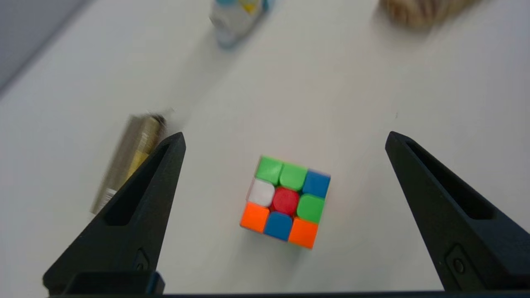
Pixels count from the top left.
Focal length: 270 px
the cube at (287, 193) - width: 0.056 meters.
